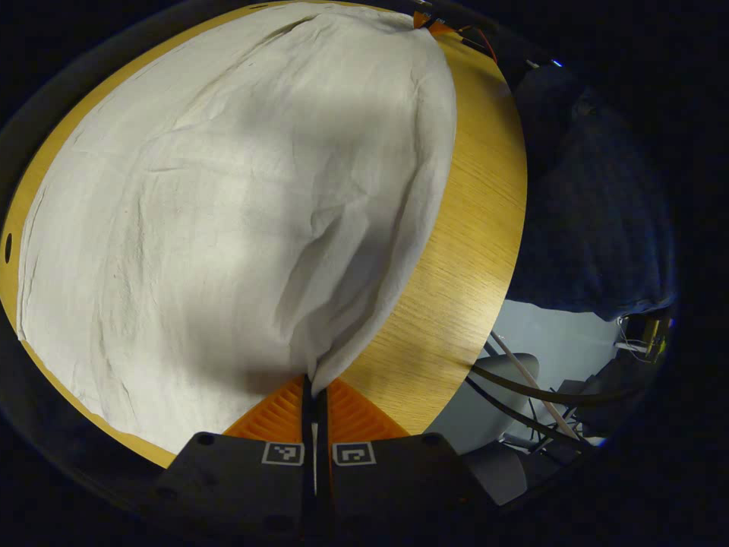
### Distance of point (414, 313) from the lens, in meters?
roughly 0.124 m

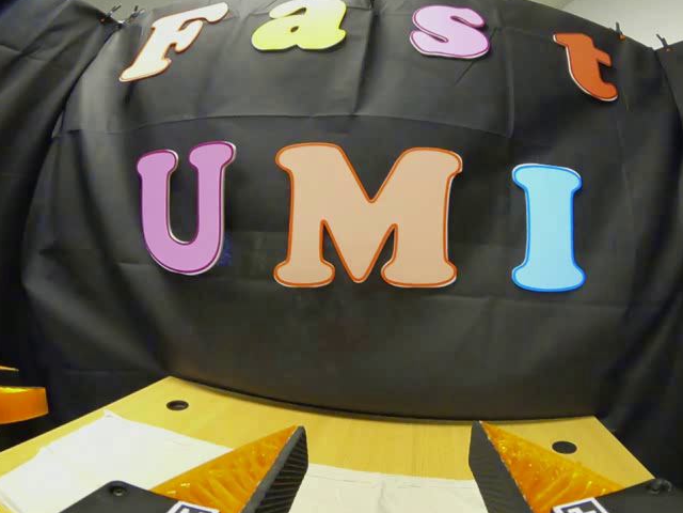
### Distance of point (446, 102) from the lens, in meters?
roughly 0.584 m

